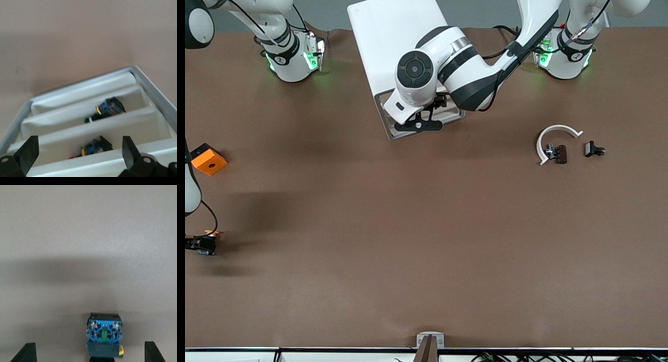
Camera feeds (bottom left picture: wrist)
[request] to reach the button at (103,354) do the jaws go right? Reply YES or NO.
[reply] YES
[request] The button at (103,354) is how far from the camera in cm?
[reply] 18.3 cm
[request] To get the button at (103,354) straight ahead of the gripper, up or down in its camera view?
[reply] down
